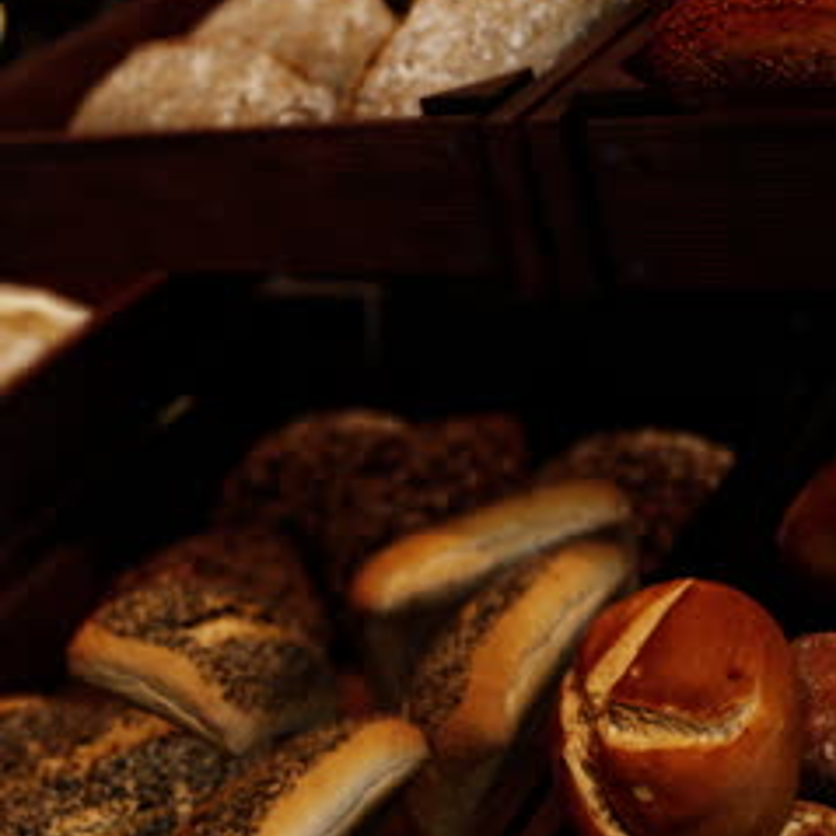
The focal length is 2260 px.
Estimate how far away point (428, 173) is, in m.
0.761
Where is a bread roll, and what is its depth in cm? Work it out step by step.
Location: (498, 676)
Edges: (418, 827), (578, 543)
Size in the image = sqrt((578 - 418)^2 + (827 - 543)^2) = 326 px
True size: about 11.5 cm
Depth = focal length * true size / size in the image = 2260 * 11.5 / 326 = 79.7 cm
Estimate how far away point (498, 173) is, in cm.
74.3
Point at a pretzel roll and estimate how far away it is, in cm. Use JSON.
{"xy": [680, 736], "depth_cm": 66.3}
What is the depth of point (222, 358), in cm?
102.7
